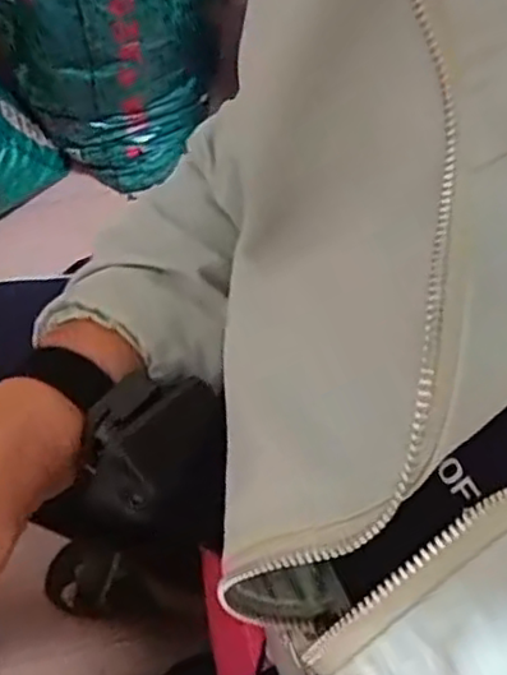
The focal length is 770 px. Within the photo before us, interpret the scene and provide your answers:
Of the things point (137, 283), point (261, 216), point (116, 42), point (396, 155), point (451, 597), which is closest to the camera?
point (451, 597)

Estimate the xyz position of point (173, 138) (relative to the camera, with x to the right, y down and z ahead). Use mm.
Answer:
(-117, -288, 1075)

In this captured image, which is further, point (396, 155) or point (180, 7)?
point (180, 7)

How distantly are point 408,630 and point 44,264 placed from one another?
3.069 feet

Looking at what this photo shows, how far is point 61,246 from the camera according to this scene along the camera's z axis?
107.1cm

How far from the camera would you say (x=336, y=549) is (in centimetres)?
20.4

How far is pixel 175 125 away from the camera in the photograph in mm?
1071

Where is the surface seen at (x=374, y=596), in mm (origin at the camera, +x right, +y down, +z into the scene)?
(31, 67, 210)

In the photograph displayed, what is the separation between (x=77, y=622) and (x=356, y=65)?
721 millimetres

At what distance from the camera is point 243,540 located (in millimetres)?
229

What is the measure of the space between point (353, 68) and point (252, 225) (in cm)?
7.7

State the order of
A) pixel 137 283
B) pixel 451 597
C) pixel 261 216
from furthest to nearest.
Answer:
pixel 137 283, pixel 261 216, pixel 451 597

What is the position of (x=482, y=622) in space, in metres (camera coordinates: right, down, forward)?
(0.055, 0.069, 0.197)

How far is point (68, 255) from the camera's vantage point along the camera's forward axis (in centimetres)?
106.1

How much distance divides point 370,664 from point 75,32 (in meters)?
0.824

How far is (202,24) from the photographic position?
96.7cm

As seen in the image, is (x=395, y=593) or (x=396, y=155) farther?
(x=396, y=155)

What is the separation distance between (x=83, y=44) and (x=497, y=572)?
839 mm

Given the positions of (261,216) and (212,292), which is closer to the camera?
(261,216)

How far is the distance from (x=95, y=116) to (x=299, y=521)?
0.892m

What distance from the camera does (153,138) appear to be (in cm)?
106.3

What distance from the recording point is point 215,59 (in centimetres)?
102.8

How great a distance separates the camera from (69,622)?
2.617ft
